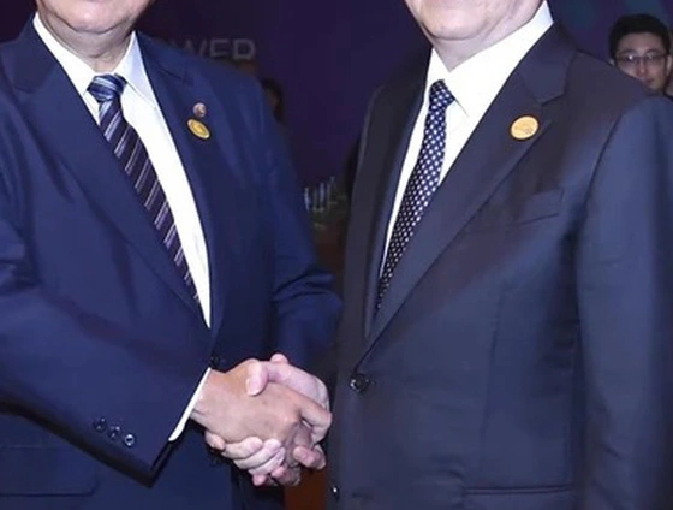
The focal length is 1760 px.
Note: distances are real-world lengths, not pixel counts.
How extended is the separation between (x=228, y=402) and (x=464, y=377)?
0.28 m

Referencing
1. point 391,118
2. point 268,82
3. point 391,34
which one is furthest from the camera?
point 391,34

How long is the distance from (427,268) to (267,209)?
471 mm

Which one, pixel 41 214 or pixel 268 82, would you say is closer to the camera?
pixel 41 214

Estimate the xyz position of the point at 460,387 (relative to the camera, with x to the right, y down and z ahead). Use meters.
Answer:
(0.12, 0.13, 1.77)

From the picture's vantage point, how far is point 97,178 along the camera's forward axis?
1.95m

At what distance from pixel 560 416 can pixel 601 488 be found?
9cm

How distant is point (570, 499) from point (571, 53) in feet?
1.52

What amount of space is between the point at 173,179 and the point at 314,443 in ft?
1.15

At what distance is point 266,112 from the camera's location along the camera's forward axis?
2.26 m

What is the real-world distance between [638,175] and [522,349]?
21cm

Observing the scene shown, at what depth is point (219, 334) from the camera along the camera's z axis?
6.61ft

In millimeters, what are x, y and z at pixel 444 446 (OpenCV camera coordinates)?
(108, 192, 1777)

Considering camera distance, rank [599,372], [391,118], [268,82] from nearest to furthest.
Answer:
[599,372] < [391,118] < [268,82]

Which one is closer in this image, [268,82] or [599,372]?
[599,372]

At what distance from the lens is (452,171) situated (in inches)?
71.5

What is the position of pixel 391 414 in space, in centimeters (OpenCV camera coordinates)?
(6, 16, 182)

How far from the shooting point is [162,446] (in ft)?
6.08

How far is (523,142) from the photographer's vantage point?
1789 mm

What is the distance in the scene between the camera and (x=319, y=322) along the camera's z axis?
2227mm

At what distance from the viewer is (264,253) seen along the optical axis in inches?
85.8

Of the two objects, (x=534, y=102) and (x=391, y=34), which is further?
(x=391, y=34)

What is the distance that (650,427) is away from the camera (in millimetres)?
1708
